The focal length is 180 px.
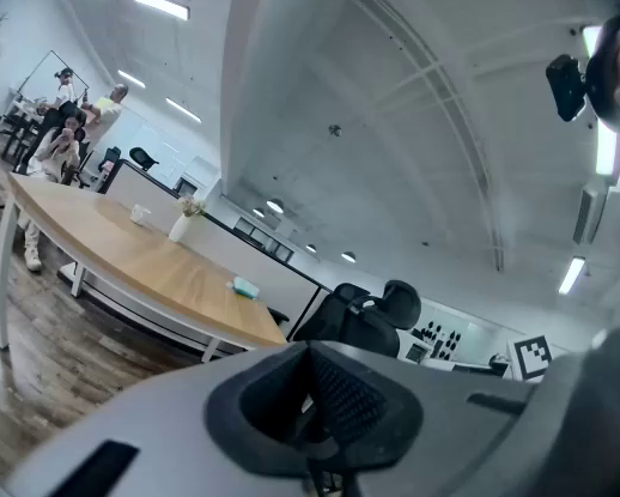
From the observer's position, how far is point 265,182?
562.8 centimetres

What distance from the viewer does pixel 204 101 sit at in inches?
120.95

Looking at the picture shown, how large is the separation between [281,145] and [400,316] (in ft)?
14.69

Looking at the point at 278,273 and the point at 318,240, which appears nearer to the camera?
the point at 278,273

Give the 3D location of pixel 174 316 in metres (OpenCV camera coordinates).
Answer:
(-0.400, 0.200, 0.436)

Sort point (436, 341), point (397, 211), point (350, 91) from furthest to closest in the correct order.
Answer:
1. point (436, 341)
2. point (397, 211)
3. point (350, 91)

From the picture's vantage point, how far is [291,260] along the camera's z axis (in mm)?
7357

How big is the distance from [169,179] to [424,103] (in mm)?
5895

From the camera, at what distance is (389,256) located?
5684mm

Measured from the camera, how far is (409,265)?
211.44 inches

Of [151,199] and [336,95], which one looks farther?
[336,95]

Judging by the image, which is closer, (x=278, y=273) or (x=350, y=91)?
(x=278, y=273)

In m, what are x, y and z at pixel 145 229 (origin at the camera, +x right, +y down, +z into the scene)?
(-0.906, -0.111, 0.786)

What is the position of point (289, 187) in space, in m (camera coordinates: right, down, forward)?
(-0.643, -1.895, 5.415)

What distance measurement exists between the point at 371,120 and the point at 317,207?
3398 millimetres

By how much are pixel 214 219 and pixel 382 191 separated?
3645 mm

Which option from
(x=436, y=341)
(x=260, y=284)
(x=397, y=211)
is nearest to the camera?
(x=260, y=284)

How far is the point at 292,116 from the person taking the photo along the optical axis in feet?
10.26

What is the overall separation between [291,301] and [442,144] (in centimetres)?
295.9

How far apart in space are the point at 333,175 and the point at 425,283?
4.49 metres

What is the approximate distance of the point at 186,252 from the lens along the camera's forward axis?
0.95 meters

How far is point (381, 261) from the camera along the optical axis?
6024 mm

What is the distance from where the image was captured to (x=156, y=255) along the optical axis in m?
0.61
